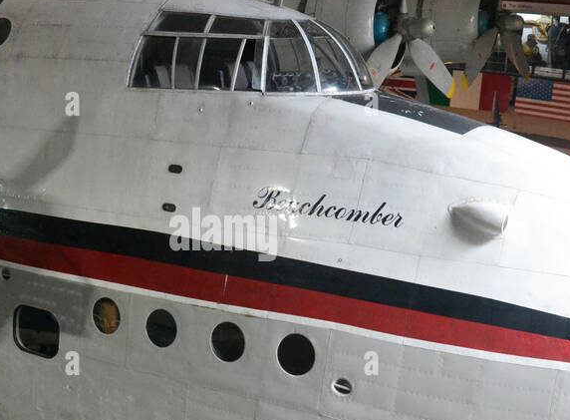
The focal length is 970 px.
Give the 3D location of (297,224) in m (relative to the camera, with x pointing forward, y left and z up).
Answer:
(7.29, -0.09, -0.11)

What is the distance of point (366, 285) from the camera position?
702 centimetres

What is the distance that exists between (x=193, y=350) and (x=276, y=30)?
2.66 metres

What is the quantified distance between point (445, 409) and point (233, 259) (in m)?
1.91

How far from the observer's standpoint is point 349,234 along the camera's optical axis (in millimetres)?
7179

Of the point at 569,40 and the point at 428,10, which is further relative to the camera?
the point at 569,40

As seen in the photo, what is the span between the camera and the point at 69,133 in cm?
815

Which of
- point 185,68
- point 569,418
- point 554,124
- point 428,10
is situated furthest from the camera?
point 554,124

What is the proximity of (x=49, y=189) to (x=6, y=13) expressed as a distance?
5.97 ft

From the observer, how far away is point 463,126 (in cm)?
791

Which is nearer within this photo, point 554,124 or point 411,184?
point 411,184

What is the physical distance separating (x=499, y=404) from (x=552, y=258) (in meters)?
1.07

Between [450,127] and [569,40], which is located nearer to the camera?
[450,127]

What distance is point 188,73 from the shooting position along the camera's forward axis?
26.1 ft

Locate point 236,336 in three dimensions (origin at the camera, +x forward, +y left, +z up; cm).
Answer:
(740, 37, -97)

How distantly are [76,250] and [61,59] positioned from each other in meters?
1.66

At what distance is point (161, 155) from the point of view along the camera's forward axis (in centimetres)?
776

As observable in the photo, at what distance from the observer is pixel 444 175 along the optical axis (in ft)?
23.6

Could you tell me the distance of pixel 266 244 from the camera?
7.31 meters

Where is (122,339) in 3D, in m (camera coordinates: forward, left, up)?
(7.85, 1.33, -1.06)

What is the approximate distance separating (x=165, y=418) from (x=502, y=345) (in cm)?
272

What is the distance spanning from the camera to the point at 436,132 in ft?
24.9

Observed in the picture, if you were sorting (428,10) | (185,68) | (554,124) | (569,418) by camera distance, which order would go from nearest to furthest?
1. (569,418)
2. (185,68)
3. (428,10)
4. (554,124)
